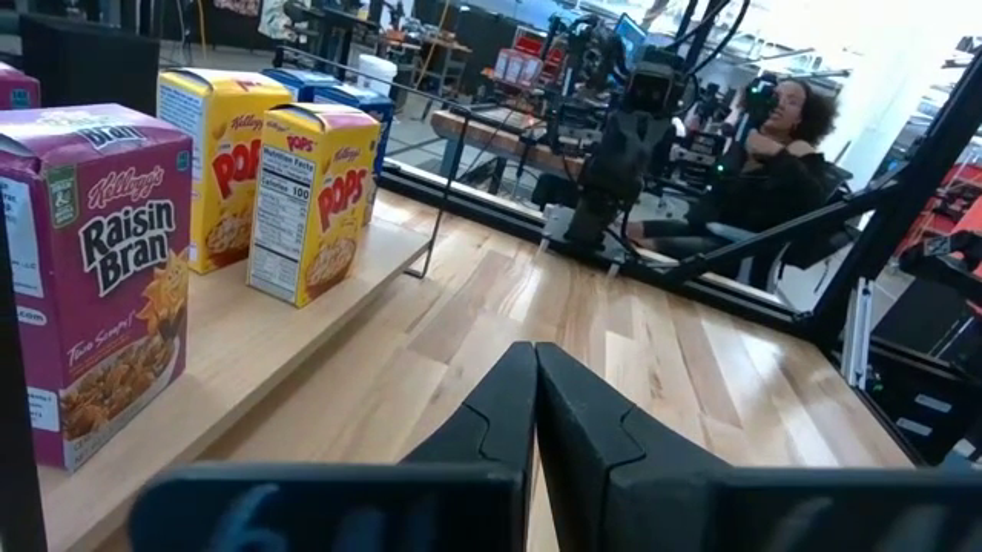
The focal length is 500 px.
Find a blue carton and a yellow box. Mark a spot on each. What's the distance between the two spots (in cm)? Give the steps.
Blue carton: at (301, 82), depth ≈ 40.5 cm
Yellow box: at (318, 135), depth ≈ 28.8 cm
Offset in the image plane ≈ 9.6 cm
Depth offset = 40.5 - 28.8 = 11.7 cm
Distance = sqrt(offset in the image plane^2 + depth offset^2) = sqrt(9.6^2 + 11.7^2) = 15.1 cm
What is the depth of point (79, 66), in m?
2.606
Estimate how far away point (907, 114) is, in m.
4.113
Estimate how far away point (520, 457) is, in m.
0.060
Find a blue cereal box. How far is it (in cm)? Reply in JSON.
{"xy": [379, 105], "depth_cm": 43.8}
